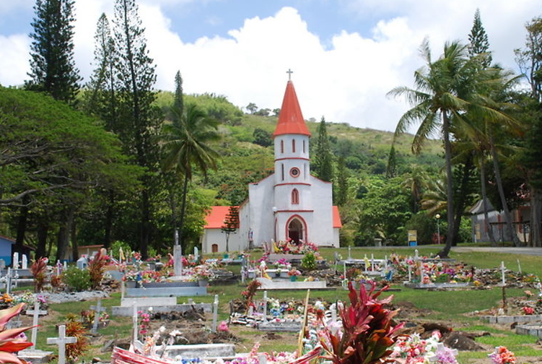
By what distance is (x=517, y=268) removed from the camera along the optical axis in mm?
22861

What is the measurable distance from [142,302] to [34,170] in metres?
15.3

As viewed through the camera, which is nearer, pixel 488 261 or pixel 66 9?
pixel 488 261

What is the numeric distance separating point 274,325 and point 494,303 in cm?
609

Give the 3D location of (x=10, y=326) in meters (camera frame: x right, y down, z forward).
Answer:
(-4.95, 2.75, 12.30)

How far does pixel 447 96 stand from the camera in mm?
26549

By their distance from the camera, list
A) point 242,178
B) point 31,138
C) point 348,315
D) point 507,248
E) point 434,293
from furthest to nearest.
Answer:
point 242,178 > point 507,248 > point 31,138 > point 434,293 > point 348,315

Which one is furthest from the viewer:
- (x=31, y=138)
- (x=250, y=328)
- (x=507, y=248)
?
(x=507, y=248)

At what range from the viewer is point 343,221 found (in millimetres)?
58905

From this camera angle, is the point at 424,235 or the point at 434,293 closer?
the point at 434,293

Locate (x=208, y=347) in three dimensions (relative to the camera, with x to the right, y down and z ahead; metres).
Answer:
(-0.88, 2.33, 9.09)

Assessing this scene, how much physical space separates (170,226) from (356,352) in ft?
134

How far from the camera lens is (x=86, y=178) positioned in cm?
3054

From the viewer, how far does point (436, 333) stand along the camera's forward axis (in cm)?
724

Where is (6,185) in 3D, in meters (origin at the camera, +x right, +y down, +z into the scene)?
(-9.90, 0.12, 24.15)

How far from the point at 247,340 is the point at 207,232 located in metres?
39.0

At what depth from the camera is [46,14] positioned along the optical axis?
3435 cm

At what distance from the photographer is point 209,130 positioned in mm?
40936

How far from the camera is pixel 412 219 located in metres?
50.7

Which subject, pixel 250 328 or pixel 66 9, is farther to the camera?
pixel 66 9

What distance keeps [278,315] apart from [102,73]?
3022cm

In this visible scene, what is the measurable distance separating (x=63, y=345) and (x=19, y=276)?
18863 mm

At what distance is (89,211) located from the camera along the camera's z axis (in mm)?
37058
